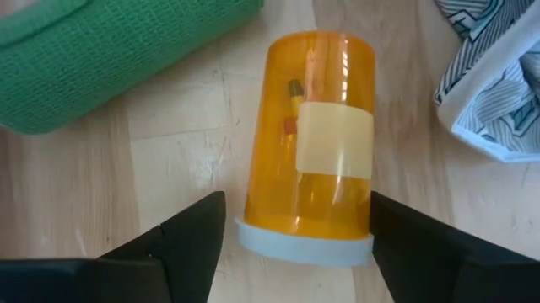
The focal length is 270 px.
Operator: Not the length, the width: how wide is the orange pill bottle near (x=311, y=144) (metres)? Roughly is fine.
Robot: approx. 0.04 m
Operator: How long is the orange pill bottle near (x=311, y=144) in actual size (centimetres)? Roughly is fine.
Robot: approx. 7 cm
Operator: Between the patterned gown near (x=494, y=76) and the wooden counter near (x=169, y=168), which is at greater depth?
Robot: the wooden counter
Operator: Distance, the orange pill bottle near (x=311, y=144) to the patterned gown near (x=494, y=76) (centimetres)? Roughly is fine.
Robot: approx. 7 cm
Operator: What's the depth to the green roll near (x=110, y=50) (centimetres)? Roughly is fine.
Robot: approx. 9 cm
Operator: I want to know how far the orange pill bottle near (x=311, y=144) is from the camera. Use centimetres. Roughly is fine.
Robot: approx. 8 cm
